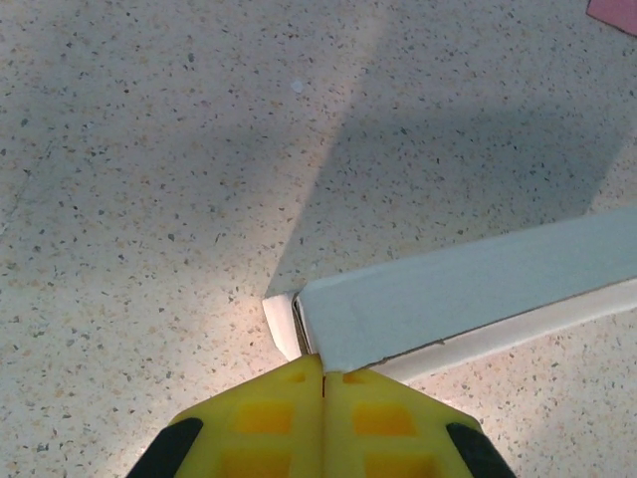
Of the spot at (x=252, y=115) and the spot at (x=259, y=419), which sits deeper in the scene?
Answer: spot at (x=252, y=115)
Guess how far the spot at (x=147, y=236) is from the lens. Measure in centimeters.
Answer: 21.2
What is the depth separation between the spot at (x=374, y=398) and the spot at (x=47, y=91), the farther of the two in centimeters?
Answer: 13.6
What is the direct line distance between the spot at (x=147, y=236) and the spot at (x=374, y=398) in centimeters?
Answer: 17.7
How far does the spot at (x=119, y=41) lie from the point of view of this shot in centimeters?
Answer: 21.7
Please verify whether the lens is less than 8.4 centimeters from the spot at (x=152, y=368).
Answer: No.
